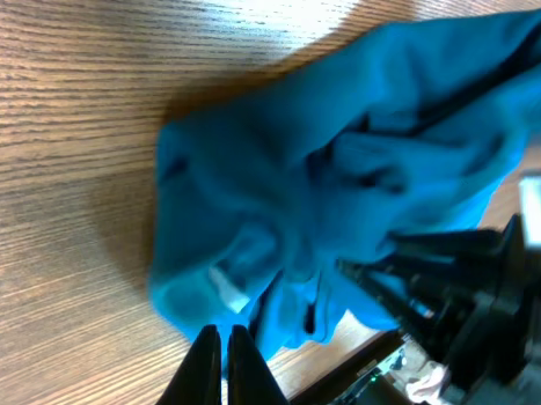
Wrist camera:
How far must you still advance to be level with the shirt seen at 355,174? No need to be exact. around 11 cm
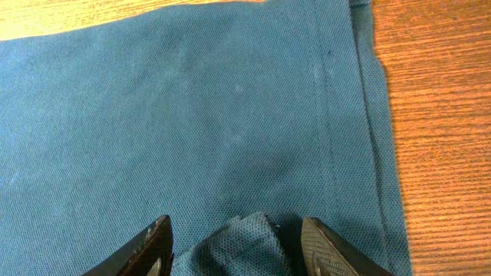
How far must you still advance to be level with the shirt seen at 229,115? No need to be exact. around 6 cm
